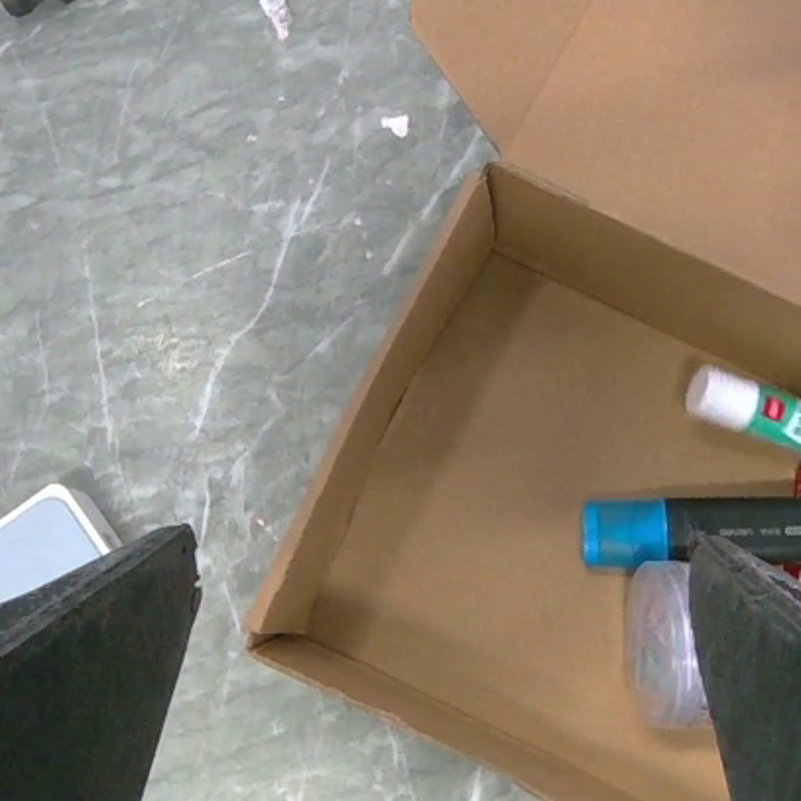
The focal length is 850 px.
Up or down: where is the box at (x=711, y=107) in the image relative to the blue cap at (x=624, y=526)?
up
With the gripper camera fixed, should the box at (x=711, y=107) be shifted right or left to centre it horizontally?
left
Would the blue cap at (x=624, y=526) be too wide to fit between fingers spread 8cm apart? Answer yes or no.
no
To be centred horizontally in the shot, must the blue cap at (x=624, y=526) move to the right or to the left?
left
